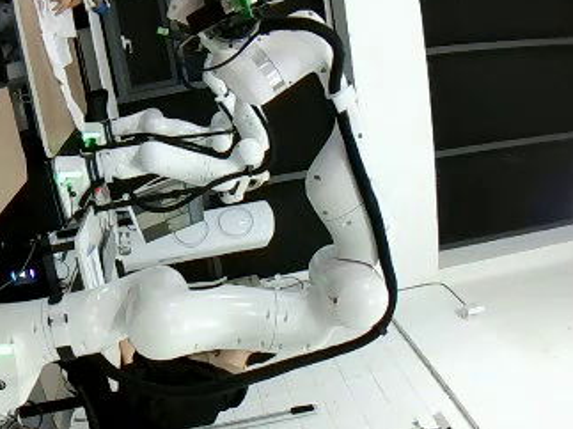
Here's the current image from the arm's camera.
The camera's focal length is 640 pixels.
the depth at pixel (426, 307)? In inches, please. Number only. 194.4
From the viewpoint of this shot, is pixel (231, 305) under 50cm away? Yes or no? No.
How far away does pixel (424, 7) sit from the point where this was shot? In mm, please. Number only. 4873
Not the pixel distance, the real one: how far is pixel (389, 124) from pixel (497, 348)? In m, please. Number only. 1.839
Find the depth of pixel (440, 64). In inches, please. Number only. 198.8
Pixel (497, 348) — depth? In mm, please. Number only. 4248
